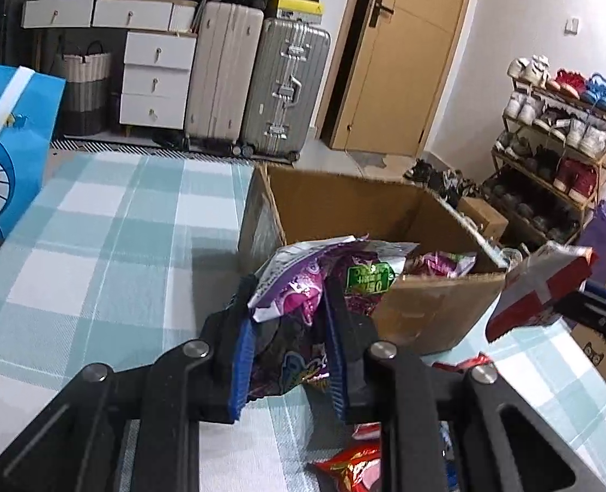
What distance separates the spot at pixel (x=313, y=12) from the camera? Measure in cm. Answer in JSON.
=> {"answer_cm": 143.0}
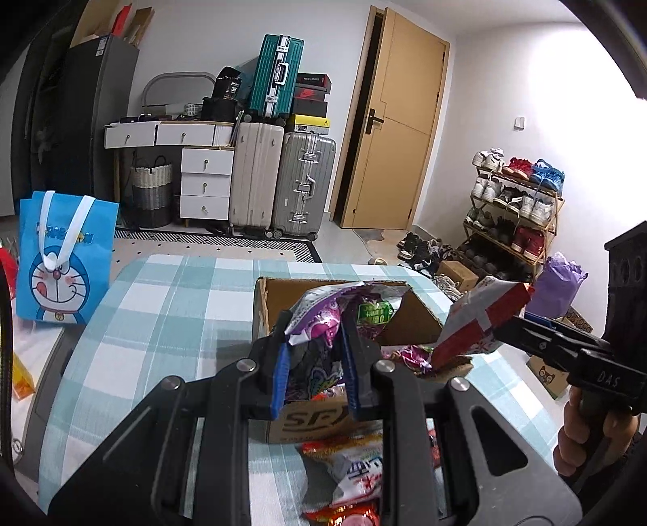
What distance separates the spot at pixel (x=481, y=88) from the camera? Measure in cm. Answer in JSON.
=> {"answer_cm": 151.1}
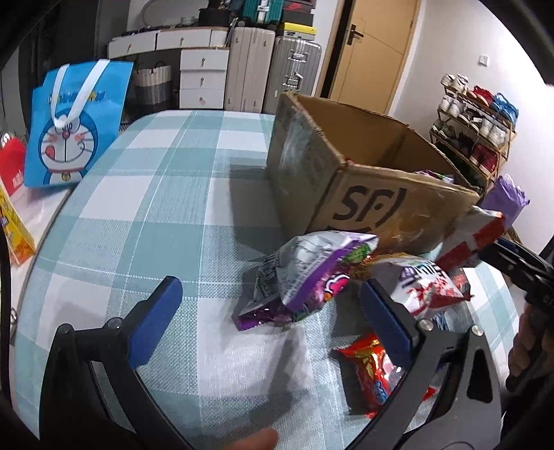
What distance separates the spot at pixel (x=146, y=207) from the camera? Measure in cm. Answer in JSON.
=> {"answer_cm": 19.4}
